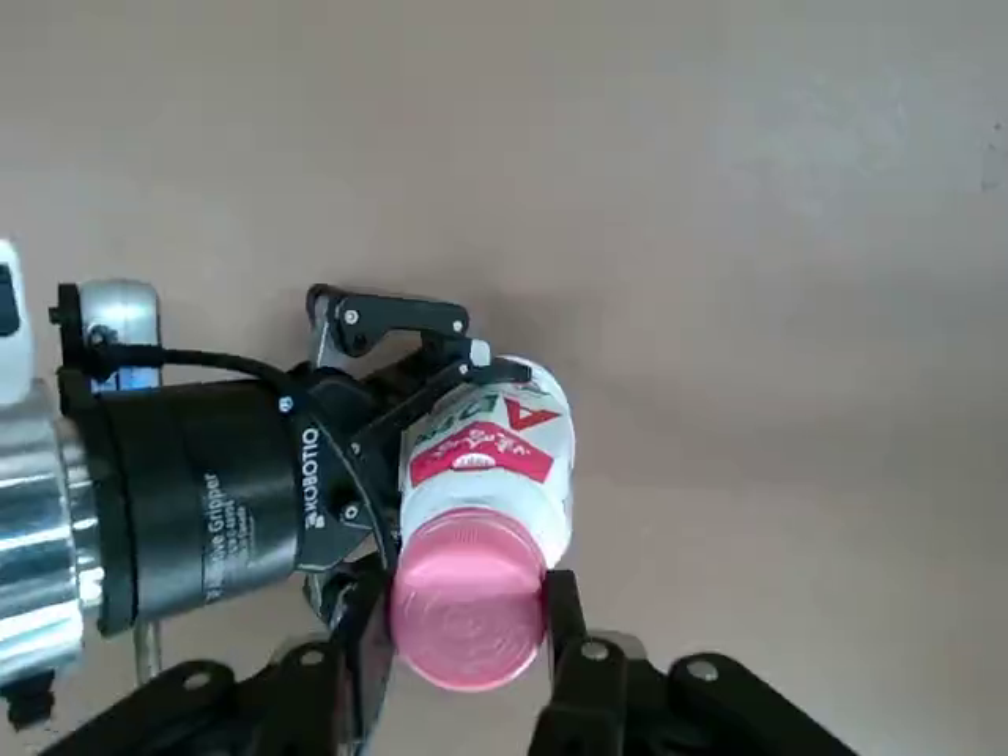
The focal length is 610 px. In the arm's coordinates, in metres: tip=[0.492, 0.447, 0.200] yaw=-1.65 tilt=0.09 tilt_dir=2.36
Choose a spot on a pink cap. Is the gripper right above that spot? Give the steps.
Pink cap: at (468, 619)
Where the gripper would land: (472, 594)
Offset right in the picture ≈ 0.000 m
Offset up in the picture ≈ -0.002 m
Picture right, in the arm's axes = (cos(yaw), sin(yaw)) = (cos(-1.65), sin(-1.65)) = (-0.079, -0.997)
Picture up, in the arm's axes = (-sin(yaw), cos(yaw)) = (0.997, -0.079)
Move = offset right × picture right + offset up × picture up = 0.000 × (-0.079, -0.997) + (-0.002) × (0.997, -0.079) = (-0.002, 0.000) m
New position = tip + move = (0.492, 0.447) + (-0.002, 0.000) = (0.490, 0.447) m
Length of the move = √((-0.002)² + 0.000²) = 0.002 m
Lined up (within 0.02 m)? 0.002 < 0.02, so yes
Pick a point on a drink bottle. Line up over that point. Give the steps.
Drink bottle: at (490, 443)
Where the gripper would land: (472, 594)
Offset right in the picture ≈ 0.001 m
Offset up in the picture ≈ 0.026 m
Picture right, in the arm's axes = (cos(yaw), sin(yaw)) = (cos(-1.65), sin(-1.65)) = (-0.079, -0.997)
Picture up, in the arm's axes = (-sin(yaw), cos(yaw)) = (0.997, -0.079)
Move = offset right × picture right + offset up × picture up = 0.001 × (-0.079, -0.997) + 0.026 × (0.997, -0.079) = (0.026, -0.003) m
New position = tip + move = (0.492, 0.447) + (0.026, -0.003) = (0.518, 0.444) m
Length of the move = √(0.026² + (-0.003)²) = 0.026 m
Lined up before moving (within 0.02 m)? 0.026 ≥ 0.02, so no
